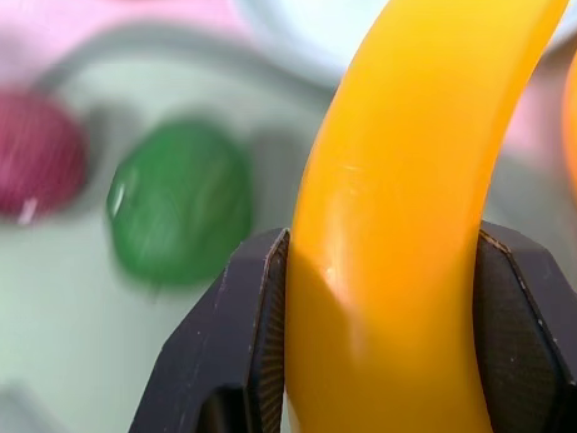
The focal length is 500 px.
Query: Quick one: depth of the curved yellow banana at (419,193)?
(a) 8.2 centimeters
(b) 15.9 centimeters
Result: (a) 8.2 centimeters
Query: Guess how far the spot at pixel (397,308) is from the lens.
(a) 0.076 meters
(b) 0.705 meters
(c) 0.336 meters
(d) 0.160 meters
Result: (a) 0.076 meters
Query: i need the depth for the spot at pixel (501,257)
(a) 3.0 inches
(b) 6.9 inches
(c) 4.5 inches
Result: (a) 3.0 inches
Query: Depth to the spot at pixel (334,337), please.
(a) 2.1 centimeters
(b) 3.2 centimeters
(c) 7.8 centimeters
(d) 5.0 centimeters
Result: (c) 7.8 centimeters
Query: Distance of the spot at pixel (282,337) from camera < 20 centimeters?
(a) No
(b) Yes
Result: (b) Yes
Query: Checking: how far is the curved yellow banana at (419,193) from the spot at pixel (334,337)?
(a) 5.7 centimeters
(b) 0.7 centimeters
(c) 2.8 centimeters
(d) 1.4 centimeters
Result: (c) 2.8 centimeters
